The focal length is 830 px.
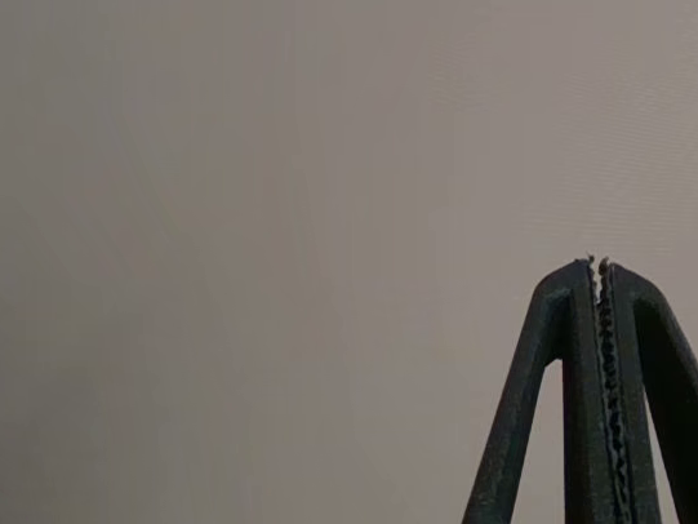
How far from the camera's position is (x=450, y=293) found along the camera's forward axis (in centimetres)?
57.0

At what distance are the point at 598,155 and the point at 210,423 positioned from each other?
14.86 inches

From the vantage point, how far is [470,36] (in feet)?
1.52

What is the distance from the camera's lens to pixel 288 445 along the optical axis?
2.260ft

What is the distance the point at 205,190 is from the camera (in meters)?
0.55

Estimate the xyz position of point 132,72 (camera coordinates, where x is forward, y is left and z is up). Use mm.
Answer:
(511, 119, 105)

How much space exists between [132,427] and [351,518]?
0.660 feet

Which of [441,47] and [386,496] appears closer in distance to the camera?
[441,47]

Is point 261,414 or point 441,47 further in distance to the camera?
point 261,414

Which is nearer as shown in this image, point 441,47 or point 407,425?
point 441,47

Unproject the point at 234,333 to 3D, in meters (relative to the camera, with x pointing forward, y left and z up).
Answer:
(0.622, 0.081, -0.053)

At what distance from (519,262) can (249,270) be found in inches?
7.16

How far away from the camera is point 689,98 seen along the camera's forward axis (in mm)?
458

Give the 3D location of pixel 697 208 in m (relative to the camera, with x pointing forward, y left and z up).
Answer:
(0.499, -0.219, 0.035)

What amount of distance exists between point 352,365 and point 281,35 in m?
0.25

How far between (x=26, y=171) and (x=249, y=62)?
16.8 cm

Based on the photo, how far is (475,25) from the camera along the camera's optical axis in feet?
1.50

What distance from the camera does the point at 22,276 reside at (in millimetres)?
616

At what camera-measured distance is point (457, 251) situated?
548 mm

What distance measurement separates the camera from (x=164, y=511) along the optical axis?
30.03 inches

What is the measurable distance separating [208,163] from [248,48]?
0.269 ft
